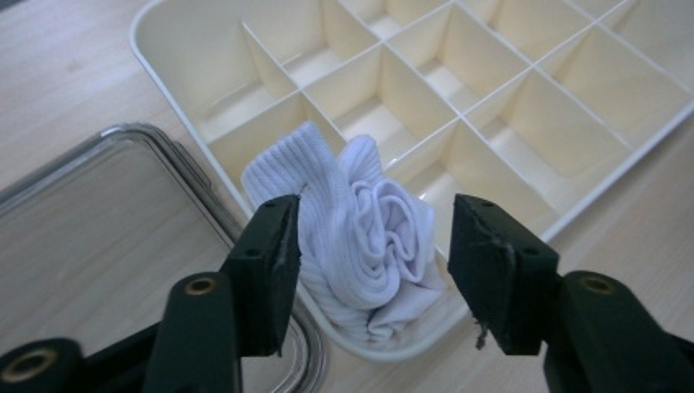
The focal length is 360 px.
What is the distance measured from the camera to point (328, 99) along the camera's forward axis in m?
0.209

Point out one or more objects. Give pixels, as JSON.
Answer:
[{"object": "white sock", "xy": [360, 238]}, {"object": "divided tray", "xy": [508, 99]}]

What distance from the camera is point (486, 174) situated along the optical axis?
19.0 centimetres

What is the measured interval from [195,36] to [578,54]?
0.762 ft

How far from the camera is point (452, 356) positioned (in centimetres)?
18.7

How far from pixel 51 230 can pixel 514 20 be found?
1.068ft

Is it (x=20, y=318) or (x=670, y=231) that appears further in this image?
(x=670, y=231)

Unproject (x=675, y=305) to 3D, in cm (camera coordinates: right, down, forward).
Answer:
(18.8, 6.2, 20.0)

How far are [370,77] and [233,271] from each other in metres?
0.177

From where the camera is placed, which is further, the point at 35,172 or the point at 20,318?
the point at 35,172

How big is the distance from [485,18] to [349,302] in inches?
9.14

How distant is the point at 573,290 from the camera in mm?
63

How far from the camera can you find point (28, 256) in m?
0.198

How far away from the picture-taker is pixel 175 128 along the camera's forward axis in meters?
0.233

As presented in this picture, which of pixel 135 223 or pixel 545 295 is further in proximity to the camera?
pixel 135 223

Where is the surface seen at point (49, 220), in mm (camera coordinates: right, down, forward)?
(-173, 14, 206)

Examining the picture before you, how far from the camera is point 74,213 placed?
8.18 inches

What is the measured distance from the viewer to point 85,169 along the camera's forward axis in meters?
0.218
